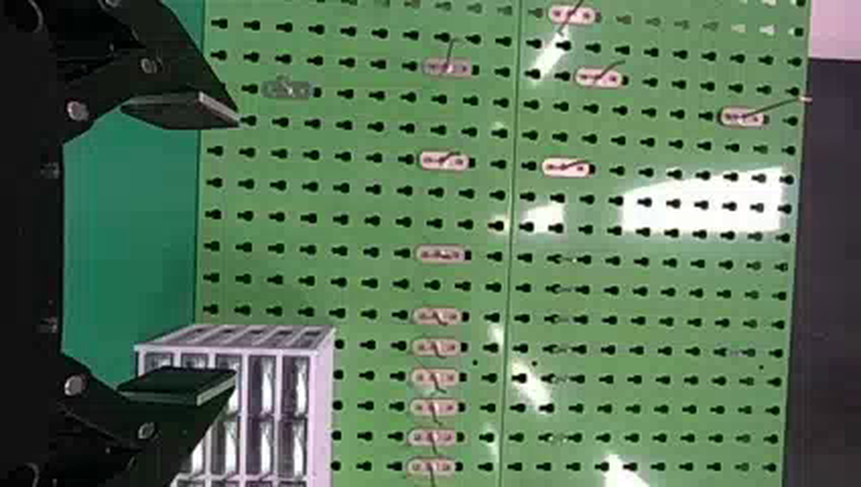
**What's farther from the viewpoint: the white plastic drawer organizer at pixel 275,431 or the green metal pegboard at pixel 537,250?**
green metal pegboard

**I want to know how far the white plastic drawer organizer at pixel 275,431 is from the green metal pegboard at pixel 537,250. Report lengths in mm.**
460

